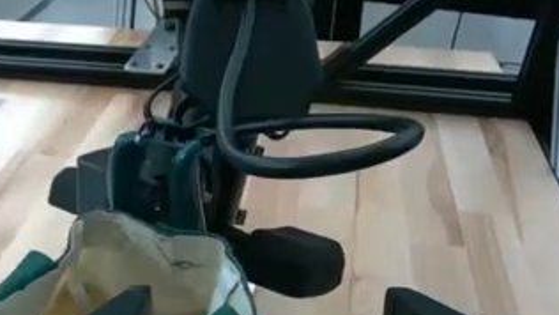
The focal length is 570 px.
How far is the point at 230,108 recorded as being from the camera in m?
0.246

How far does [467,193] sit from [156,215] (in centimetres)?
35.0

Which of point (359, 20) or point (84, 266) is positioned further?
point (359, 20)

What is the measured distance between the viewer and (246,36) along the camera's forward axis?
10.12 inches

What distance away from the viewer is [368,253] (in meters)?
0.443

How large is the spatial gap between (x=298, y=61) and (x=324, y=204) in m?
0.244

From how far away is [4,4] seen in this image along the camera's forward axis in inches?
128.84

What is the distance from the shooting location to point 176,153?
23.1 centimetres

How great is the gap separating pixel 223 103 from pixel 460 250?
0.918 ft

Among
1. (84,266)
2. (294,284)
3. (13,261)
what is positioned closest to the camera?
(84,266)

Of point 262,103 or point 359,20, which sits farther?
point 359,20

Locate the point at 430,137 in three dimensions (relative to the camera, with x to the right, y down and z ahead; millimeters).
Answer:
(148, -19, 593)

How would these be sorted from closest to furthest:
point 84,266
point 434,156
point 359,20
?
point 84,266 → point 434,156 → point 359,20

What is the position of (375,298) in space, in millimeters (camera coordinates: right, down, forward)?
(67, 99, 405)

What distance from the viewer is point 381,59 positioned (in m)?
0.734

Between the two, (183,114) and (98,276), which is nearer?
(98,276)

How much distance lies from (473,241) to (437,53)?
1.167 ft

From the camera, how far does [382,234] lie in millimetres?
464

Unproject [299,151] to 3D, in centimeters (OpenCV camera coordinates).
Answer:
(1.8, -0.5, 56.1)

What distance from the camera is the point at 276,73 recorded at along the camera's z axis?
10.32 inches

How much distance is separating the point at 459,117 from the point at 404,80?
8.0 centimetres

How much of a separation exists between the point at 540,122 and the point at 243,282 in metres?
0.487

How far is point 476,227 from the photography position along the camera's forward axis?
477 mm
